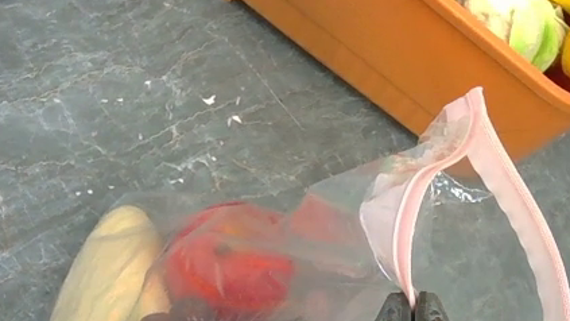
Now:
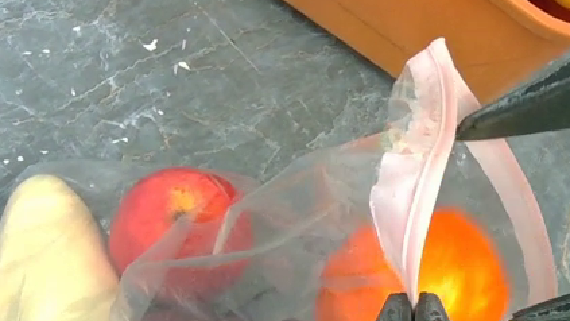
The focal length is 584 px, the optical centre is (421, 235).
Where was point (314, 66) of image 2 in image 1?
[350, 126]
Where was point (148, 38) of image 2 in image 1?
[208, 93]
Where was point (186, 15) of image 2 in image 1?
[242, 75]
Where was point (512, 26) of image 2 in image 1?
[533, 98]
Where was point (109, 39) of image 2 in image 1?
[175, 93]
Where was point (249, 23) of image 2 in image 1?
[296, 85]
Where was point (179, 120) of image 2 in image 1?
[230, 166]
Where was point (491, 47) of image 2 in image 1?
[513, 117]
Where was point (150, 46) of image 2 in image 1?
[209, 101]
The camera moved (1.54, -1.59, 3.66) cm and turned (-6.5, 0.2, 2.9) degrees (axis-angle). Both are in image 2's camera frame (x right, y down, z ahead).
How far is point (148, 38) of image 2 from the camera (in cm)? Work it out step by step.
In image 1: (208, 93)
Lens distortion: small
With the camera's turn undone = (208, 93) rotated by (6.5, -0.2, -2.9) degrees = (190, 32)
Shift in x = 190 - 148 = 42 px
Pixels from centre = 190 - 421 = -231 px
Depth = (focal length * move right - pixels from centre * move ahead) / shift = (584 * 1.54 - (-231) * 3.66) / 42 = (899.36 - (-845.46)) / 42 = 1744.82 / 42 = 41.5 cm
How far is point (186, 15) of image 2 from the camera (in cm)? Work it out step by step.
In image 1: (242, 75)
Lens distortion: small
With the camera's turn undone = (242, 75) rotated by (6.5, -0.2, -2.9) degrees = (223, 11)
Shift in x = 223 - 186 = 37 px
Pixels from centre = 223 - 421 = -198 px
Depth = (focal length * move right - pixels from centre * move ahead) / shift = (584 * 1.54 - (-198) * 3.66) / 37 = (899.36 - (-724.68)) / 37 = 1624.04 / 37 = 43.9 cm
